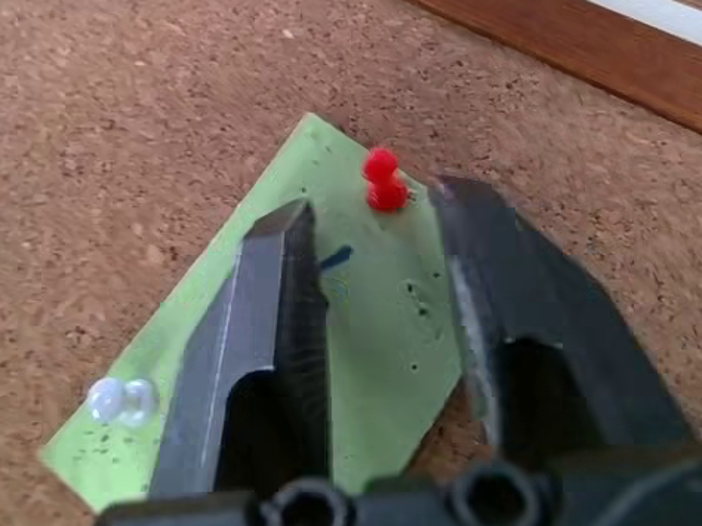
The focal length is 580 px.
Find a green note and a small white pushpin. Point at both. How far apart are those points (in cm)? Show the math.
Green note: at (393, 345), depth ≈ 10.8 cm
Small white pushpin: at (113, 399), depth ≈ 10.7 cm
Gap in the image plane ≈ 5.3 cm
Depth gap = 10.8 - 10.7 = 0.1 cm
Distance = sqrt(gap in the image plane^2 + depth gap^2) = sqrt(5.3^2 + 0.1^2) = 5.3 cm
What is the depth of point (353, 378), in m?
0.106
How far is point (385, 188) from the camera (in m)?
0.115
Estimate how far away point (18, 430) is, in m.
0.107
